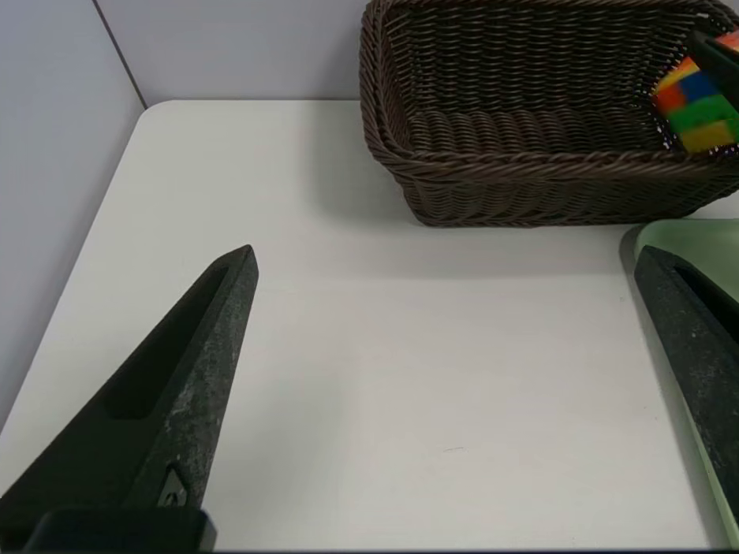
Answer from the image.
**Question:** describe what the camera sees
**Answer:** Dark gripper fingers over a white table, with a dark brown woven basket at the back holding a multicoloured blocky object, and part of a pale green item on the right.

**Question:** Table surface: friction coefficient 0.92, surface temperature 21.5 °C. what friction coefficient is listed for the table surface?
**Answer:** 0.92

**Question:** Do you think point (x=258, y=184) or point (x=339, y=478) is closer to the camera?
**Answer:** point (x=339, y=478)

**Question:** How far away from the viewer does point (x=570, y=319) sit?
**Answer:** ~13.8in

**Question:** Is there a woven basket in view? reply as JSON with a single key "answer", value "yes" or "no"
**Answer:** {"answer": "yes"}

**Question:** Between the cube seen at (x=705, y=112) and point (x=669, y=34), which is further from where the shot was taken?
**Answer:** point (x=669, y=34)

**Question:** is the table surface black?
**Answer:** No, it's white.

